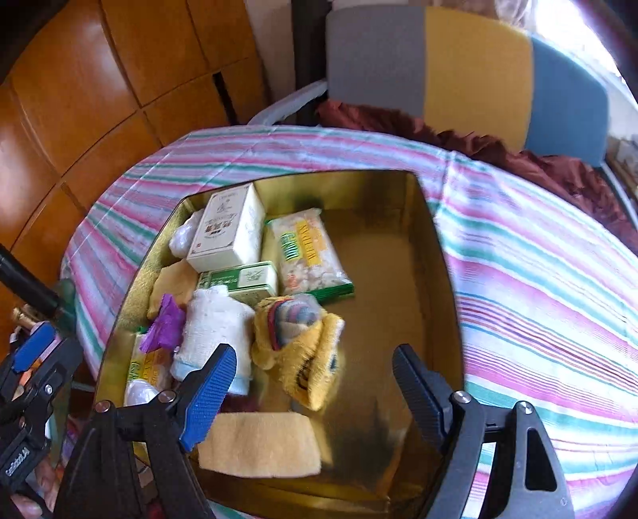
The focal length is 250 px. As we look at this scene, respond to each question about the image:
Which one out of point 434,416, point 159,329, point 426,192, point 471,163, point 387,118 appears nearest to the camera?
point 434,416

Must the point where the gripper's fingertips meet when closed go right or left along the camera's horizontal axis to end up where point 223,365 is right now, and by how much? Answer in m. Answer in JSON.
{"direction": "left", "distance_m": 0.041}

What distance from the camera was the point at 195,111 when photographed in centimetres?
78.1

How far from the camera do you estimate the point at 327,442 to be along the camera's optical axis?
0.15 metres

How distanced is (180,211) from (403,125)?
1.415ft

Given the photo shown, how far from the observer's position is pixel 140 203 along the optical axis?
1.344ft

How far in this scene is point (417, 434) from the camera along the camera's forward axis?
5.45 inches

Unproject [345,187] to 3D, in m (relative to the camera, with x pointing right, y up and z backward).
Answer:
(0.034, 0.095, -0.243)

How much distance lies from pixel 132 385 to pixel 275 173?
325 mm

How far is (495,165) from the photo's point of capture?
286 millimetres

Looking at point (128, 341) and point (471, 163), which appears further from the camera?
point (471, 163)

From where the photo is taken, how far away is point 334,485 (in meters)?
0.13

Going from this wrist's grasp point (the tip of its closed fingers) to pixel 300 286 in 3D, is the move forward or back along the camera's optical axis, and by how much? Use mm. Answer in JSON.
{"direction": "forward", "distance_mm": 74}

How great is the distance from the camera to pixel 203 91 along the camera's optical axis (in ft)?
2.47

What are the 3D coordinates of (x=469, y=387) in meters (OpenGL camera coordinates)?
(0.119, -0.082, -0.146)

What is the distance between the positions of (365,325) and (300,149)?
31.7 cm

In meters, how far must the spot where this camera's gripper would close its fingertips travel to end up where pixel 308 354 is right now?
0.02

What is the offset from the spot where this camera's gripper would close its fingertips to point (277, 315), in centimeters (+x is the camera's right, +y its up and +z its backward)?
(-2.3, 1.4, -2.1)

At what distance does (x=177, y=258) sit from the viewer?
26.0cm

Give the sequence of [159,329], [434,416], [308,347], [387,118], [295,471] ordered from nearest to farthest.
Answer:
[434,416], [295,471], [308,347], [159,329], [387,118]

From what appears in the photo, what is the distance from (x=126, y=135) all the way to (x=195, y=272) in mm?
825

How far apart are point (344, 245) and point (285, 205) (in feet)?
0.28

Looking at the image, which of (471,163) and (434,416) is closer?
(434,416)

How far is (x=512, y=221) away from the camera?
0.734 ft

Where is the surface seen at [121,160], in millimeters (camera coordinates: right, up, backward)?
(-680, 421, -592)

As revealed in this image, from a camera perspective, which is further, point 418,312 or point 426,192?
point 426,192

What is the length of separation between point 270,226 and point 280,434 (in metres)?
0.20
